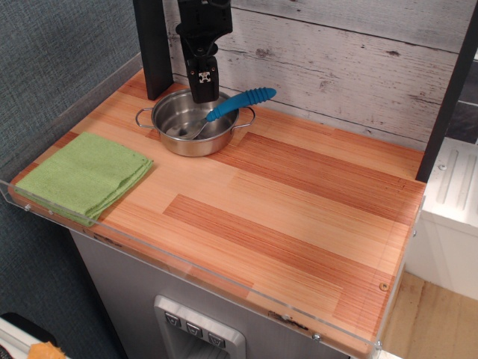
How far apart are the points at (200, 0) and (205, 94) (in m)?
0.088
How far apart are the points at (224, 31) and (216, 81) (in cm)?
4.6
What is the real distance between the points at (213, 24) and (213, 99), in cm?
7.3
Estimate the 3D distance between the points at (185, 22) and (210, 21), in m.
0.024
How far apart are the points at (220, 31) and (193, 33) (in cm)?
2.6
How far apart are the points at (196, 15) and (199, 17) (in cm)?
0.3
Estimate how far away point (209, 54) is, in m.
0.488
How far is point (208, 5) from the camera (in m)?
0.411
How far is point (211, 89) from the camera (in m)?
0.449
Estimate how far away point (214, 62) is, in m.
0.420
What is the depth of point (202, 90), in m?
0.448
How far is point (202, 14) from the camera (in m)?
0.416
